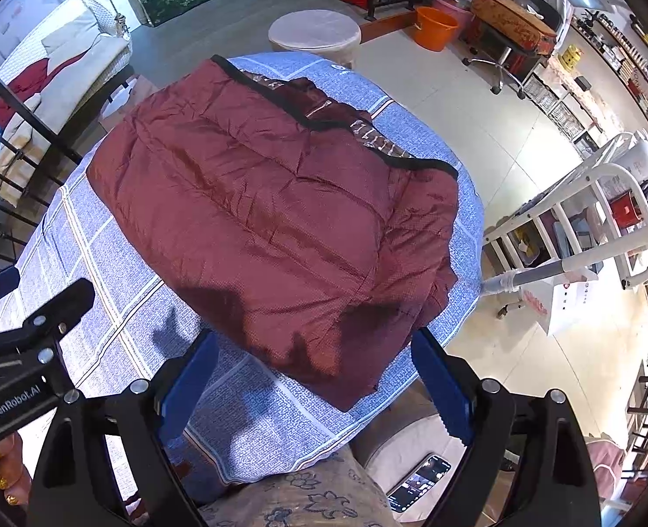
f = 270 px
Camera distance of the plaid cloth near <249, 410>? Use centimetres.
26.8 centimetres
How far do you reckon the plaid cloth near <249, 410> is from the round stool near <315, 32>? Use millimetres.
998 millimetres
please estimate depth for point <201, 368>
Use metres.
0.094 metres
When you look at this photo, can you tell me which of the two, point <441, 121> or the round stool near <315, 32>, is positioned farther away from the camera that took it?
Point <441, 121>
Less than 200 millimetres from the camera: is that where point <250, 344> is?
No
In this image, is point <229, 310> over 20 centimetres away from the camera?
Yes
